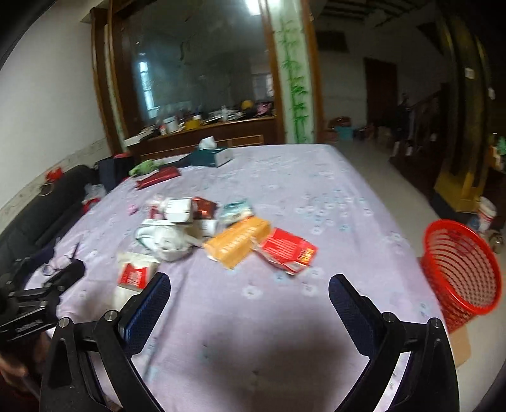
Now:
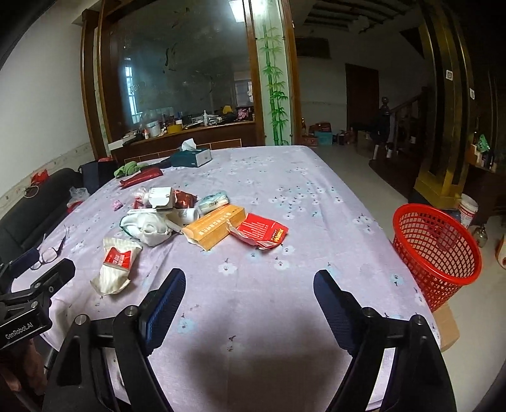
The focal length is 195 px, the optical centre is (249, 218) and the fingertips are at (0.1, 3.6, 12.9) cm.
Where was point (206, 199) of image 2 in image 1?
[228, 209]
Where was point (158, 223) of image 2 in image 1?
[176, 239]
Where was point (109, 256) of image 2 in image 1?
[125, 274]
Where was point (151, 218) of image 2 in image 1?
[168, 233]
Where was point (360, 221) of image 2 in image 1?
[391, 239]
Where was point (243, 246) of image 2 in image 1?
[268, 266]
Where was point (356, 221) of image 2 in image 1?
[387, 239]
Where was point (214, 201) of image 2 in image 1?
[238, 213]
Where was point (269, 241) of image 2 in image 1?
[297, 262]
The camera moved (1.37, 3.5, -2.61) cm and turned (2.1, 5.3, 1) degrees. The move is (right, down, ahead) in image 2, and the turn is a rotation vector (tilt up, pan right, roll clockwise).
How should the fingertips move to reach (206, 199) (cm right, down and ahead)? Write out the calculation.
Match in image 1: (228, 209)
Lens distortion: small
With the camera's turn undone = (228, 209) rotated by (-2.1, -5.3, -1) degrees = (209, 217)
Shift in y = 217 - 199 = 18 px
Pixels from centre = 217 - 218 = -1 px
Depth = (focal length * move down - pixels from centre * move ahead) / shift = (195 * 3.5 - (-1) * (-2.61)) / 18 = (682.5 - 2.61) / 18 = 679.89 / 18 = 37.8 cm
Right of the camera ~ -8.4 cm
Down from the camera ~ -3.8 cm
From the fingertips = (right, down, depth) - fingertips = (-8.4, -3.8, 37.8) - (0.1, 3.6, 12.9) = (-8.5, -7.4, 24.9) cm
Between the fingers? no
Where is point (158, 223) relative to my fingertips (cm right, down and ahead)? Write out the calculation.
Match in image 1: (176, 239)
Lens distortion: small
With the camera's turn undone = (176, 239) rotated by (-2.1, -5.3, -1) degrees = (155, 249)
Shift in y = 249 - 223 = 26 px
Pixels from centre = 249 - 218 = 31 px
Depth = (focal length * move down - pixels from centre * move ahead) / shift = (195 * 3.5 - 31 * (-2.61)) / 26 = (682.5 - (-80.91)) / 26 = 763.41 / 26 = 29.4 cm
Right of the camera ~ -14.8 cm
Down from the camera ~ 0.8 cm
From the fingertips = (right, down, depth) - fingertips = (-14.8, 0.8, 29.4) - (0.1, 3.6, 12.9) = (-14.9, -2.8, 16.5) cm
Between the fingers? no
